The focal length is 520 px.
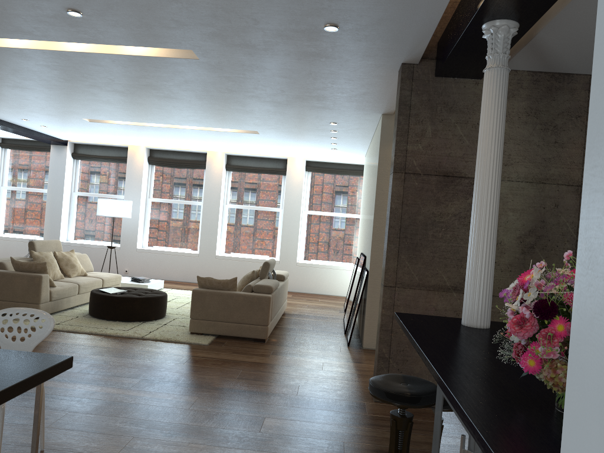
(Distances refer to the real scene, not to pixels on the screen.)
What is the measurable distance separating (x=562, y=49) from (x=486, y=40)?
29.6 inches

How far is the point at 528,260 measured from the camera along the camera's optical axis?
4.53 m

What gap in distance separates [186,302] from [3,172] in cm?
679

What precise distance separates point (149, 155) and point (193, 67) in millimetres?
7405

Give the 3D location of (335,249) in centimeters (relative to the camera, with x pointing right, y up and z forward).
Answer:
(76, -53, 1200)

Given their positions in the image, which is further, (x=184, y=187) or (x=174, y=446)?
(x=184, y=187)

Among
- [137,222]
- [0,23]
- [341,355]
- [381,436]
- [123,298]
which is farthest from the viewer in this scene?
[137,222]

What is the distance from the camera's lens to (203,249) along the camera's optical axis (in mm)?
11868

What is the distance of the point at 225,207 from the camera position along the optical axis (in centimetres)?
1217

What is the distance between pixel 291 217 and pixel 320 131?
3.76m

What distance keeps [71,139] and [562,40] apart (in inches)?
416

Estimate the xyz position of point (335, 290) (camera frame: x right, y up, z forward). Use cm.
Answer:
(76, -143, 1166)

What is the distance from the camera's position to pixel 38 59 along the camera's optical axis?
17.9 feet

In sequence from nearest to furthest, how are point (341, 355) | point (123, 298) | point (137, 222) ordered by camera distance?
point (341, 355) → point (123, 298) → point (137, 222)

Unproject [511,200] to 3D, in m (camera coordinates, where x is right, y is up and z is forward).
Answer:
(1.81, 0.23, 4.54)

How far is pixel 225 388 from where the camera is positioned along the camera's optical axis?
4.64 meters

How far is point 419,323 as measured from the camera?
10.9 feet

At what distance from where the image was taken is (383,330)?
4606mm

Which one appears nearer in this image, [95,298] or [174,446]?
[174,446]

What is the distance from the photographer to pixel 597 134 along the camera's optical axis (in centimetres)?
97

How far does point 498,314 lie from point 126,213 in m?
8.42

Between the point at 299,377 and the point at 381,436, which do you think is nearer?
the point at 381,436

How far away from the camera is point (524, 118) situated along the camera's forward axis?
454 cm
